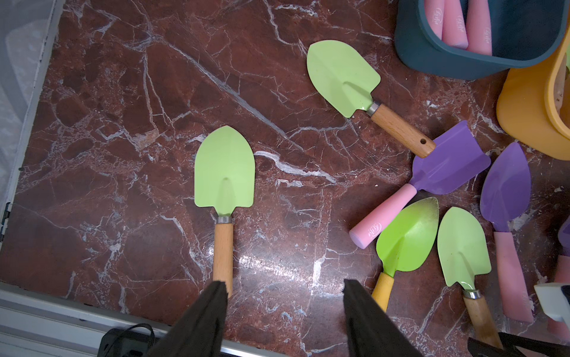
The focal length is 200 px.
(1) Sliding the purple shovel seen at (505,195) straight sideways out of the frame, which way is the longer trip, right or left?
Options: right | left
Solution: left
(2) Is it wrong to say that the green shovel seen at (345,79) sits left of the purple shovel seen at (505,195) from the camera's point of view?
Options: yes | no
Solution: no
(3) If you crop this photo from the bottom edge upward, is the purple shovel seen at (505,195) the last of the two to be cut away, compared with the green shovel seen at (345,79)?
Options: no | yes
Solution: no
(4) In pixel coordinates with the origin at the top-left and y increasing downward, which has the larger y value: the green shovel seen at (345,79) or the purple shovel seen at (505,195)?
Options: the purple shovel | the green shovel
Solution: the purple shovel
